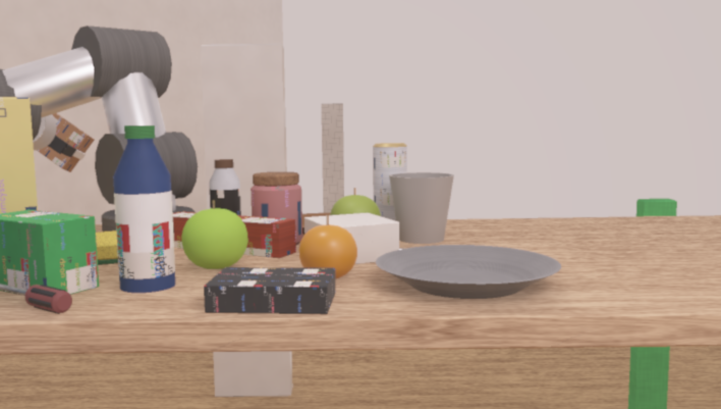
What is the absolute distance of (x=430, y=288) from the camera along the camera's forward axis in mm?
636

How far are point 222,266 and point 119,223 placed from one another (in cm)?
13.7

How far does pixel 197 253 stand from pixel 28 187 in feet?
0.694

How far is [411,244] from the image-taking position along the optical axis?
92.0 centimetres

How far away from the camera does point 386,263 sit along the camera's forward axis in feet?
2.321

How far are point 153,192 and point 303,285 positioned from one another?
19.2 centimetres

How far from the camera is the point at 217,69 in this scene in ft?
6.971

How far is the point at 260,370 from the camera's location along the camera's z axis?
2.255m

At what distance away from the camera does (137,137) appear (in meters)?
0.664

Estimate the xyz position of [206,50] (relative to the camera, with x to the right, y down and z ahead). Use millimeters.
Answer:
(-493, -492, 2116)

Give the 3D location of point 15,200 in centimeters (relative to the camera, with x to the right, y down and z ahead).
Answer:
(-39.3, -0.5, 74.8)

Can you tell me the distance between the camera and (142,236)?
0.663 meters

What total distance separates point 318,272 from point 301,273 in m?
0.016

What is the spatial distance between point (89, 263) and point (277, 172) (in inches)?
12.26

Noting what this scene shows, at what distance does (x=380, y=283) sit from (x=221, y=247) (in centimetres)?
18.4

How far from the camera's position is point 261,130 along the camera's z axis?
2152 millimetres

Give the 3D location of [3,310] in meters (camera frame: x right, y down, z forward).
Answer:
(-0.333, 0.099, 0.611)

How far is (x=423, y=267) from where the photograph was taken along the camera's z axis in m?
0.741
